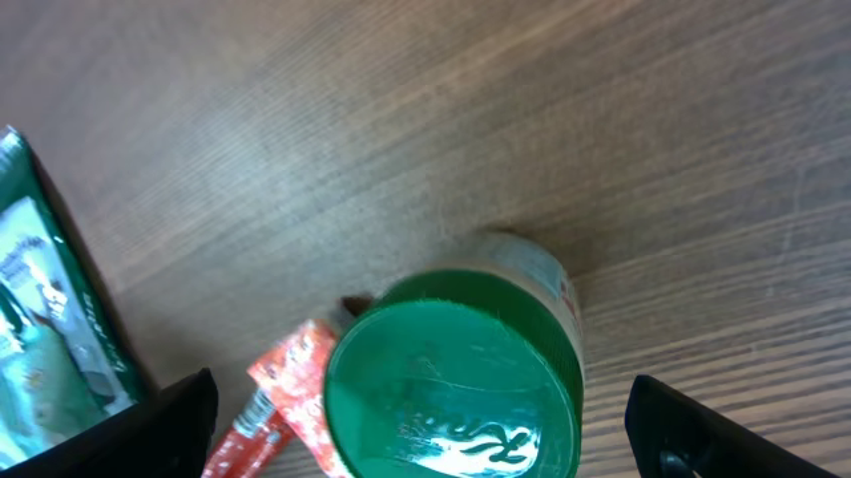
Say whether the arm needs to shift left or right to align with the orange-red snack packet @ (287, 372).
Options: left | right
left
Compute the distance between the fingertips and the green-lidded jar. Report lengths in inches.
0.4 inches
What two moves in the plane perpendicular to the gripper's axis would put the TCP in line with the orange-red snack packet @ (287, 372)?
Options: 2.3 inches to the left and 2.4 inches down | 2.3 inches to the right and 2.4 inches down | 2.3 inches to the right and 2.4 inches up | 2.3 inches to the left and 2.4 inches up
2.3 inches to the left and 2.4 inches down
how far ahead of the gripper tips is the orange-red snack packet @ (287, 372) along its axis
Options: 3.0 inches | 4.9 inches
3.0 inches
